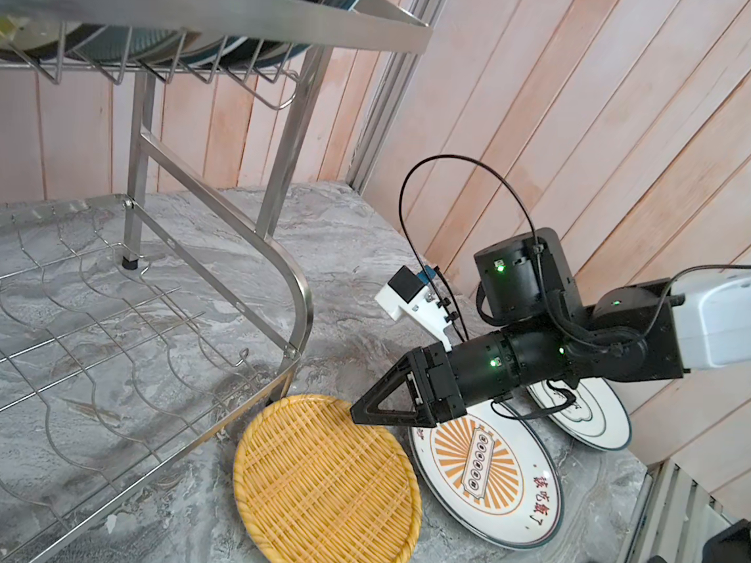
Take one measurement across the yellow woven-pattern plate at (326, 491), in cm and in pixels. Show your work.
Actual size ≈ 17.5 cm
Edge pixels: (241, 439), (413, 552)
Size in the image = √((413 - 241)² + (552 - 439)²) = 206 px
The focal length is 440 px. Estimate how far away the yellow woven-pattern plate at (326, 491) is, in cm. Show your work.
Distance = focal length × actual size / size in the image = 440 × 17.5 / 206 = 37.4 cm
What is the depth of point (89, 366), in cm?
40.1
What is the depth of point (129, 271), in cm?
49.6
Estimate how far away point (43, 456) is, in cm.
33.7
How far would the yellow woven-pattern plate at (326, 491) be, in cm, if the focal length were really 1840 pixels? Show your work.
Distance = focal length × actual size / size in the image = 1840 × 17.5 / 206 = 156.3 cm
